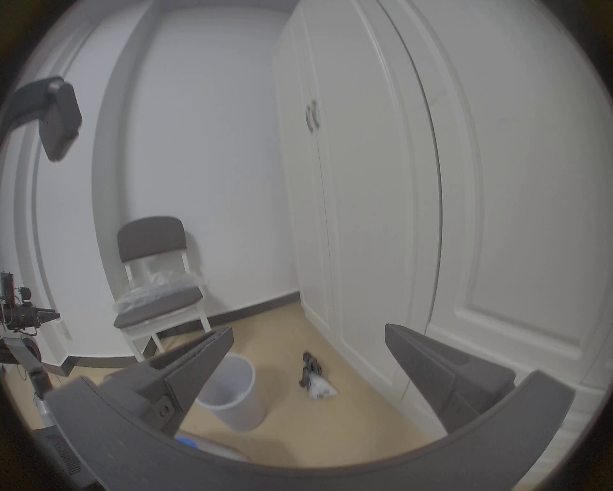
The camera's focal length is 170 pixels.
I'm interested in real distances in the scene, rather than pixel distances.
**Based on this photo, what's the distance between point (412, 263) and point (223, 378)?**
~29.7 inches

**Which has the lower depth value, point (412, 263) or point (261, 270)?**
I'd say point (412, 263).

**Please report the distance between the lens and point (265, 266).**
I'd say 45.1 inches.

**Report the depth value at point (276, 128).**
About 39.8 inches.

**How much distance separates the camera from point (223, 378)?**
Somewhere near 19.5 inches.

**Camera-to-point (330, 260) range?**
It's roughly 24.9 inches from the lens.

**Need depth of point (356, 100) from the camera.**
About 13.0 inches.

